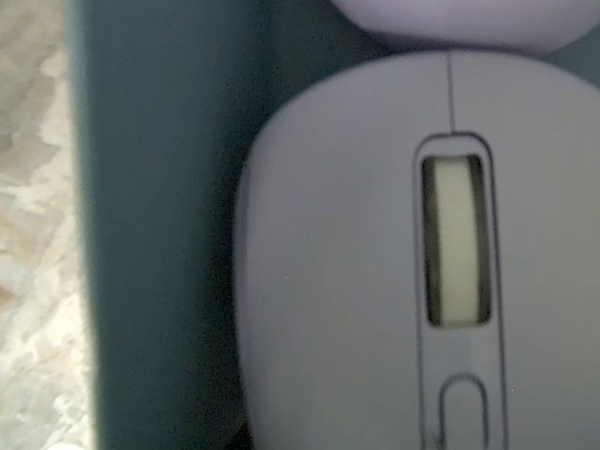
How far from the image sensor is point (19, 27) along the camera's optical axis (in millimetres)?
95

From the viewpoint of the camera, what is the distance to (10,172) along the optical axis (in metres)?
0.105

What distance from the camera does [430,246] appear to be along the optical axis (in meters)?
0.069

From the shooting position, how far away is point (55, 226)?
0.108 meters

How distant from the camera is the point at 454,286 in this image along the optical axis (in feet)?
0.224

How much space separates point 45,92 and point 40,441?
0.065 metres

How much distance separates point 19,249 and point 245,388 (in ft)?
0.178

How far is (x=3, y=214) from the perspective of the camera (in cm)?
10.9

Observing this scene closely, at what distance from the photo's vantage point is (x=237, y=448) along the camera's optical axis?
0.295ft

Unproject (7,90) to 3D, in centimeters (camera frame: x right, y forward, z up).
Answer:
(-4.6, 9.9, 2.2)

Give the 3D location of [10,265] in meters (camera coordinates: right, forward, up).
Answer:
(-0.048, 0.112, -0.005)

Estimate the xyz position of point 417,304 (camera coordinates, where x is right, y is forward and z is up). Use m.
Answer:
(0.016, 0.069, -0.010)

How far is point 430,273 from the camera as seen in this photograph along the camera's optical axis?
0.069 m

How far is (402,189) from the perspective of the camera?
0.227ft
